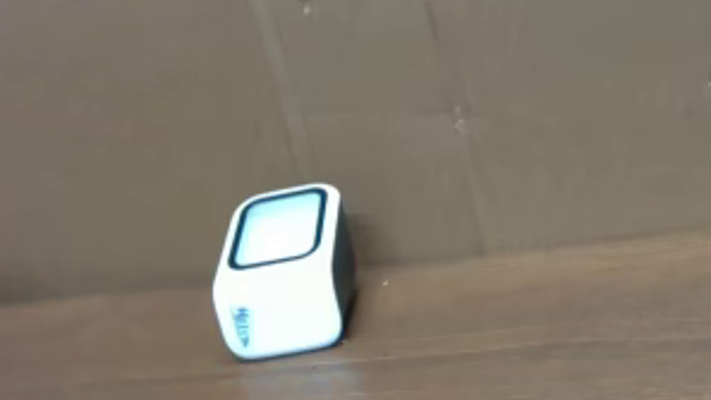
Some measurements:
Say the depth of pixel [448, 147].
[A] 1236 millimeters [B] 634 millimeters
[B]
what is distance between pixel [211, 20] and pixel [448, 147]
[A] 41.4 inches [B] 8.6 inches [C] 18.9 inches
[B]
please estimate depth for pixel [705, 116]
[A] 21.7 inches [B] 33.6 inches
[A]
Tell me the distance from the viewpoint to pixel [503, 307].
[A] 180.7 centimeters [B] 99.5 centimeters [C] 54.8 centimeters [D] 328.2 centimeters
[C]
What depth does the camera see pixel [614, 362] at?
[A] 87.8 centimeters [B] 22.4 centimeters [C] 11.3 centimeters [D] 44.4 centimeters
[D]
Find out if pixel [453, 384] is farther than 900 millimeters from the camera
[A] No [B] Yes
[A]
